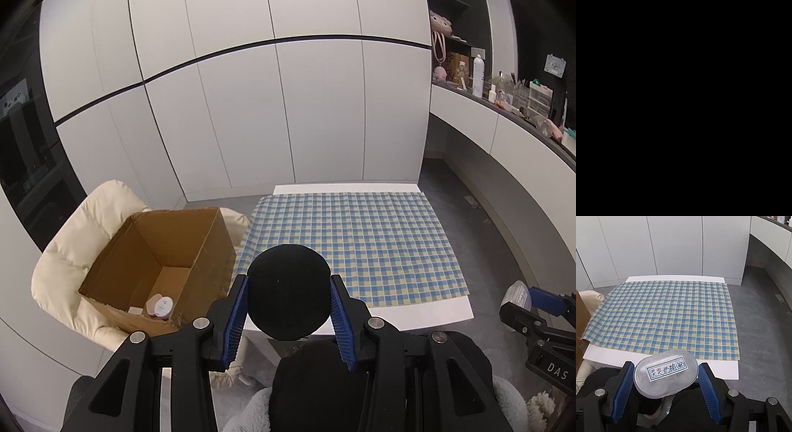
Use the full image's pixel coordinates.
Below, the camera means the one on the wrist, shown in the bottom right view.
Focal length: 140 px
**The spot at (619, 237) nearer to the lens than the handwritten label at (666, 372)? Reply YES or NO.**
NO.

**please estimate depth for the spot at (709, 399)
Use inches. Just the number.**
3.4

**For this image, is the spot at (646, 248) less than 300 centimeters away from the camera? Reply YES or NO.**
YES.

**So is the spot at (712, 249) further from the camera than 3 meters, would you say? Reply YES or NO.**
NO.

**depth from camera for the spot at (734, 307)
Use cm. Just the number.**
128.9

